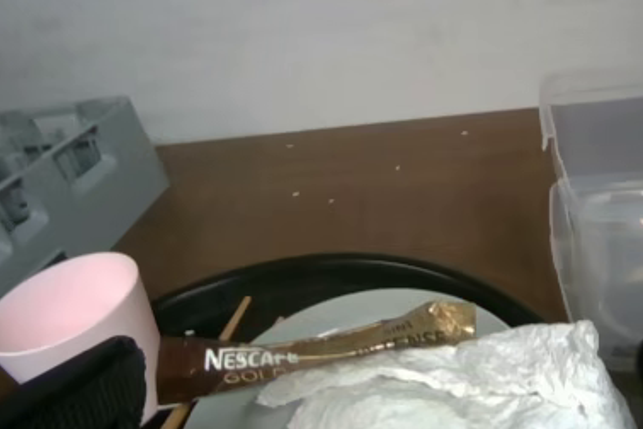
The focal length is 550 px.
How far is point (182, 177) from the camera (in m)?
0.608
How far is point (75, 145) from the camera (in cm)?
48.5
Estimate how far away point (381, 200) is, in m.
0.495
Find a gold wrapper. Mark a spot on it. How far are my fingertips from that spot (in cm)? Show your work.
Where the fingertips would meet: at (402, 368), depth ≈ 9.5 cm
Gold wrapper: at (206, 365), depth ≈ 29.0 cm
Forward = object depth − fingertip depth = 29.0 − 9.5 = 19.5 cm
Right of the fingertips ≈ -10.3 cm
Down from the fingertips ≈ 7.0 cm
Total distance = √(forward² + right² + down²) = √(19.5² + (-10.3)² + 7.0²) = 23.1 cm
